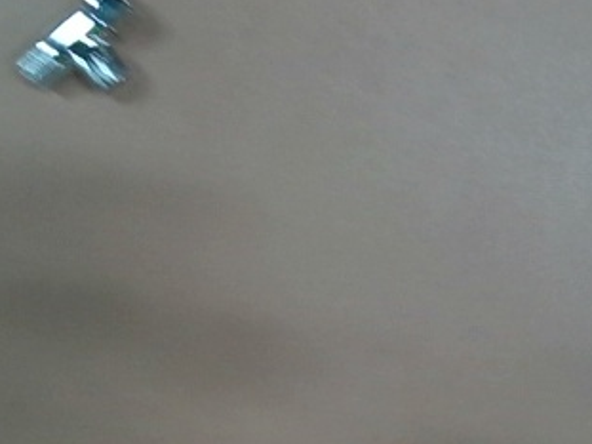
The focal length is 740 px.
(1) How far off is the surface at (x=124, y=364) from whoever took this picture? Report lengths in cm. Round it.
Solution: About 38 cm.
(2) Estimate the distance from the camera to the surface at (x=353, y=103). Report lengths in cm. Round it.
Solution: About 36 cm.
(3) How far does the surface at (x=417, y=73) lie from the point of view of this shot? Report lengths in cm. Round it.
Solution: About 36 cm.
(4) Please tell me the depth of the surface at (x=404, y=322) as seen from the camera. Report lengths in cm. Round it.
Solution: About 38 cm.
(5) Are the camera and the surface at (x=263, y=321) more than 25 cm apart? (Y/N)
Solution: Y.
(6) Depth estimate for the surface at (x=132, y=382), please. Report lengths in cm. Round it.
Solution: About 38 cm.
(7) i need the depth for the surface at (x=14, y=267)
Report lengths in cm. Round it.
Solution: About 37 cm.
